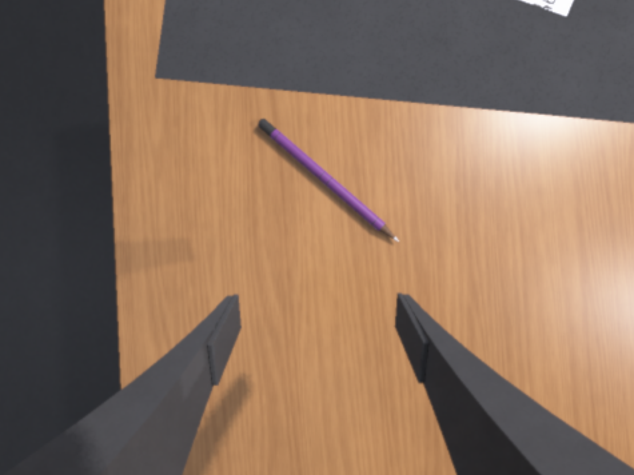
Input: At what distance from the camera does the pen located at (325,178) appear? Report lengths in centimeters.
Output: Approx. 24.3cm.
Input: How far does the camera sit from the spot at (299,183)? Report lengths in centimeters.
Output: Approx. 25.2cm.
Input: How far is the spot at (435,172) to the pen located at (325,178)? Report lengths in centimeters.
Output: Approx. 8.6cm.
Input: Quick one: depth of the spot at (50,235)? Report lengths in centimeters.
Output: Approx. 94.8cm.
